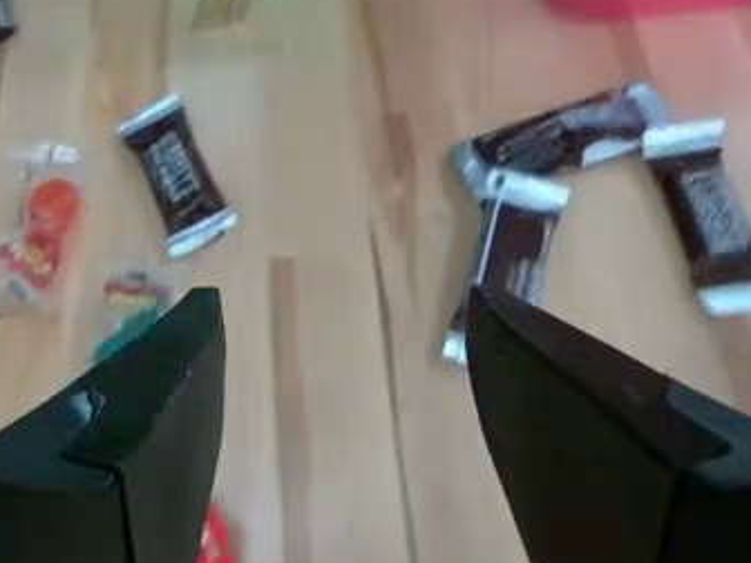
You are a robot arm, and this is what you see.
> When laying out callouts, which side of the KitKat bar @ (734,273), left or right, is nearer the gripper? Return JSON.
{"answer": "left"}
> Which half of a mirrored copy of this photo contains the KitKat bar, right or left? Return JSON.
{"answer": "left"}
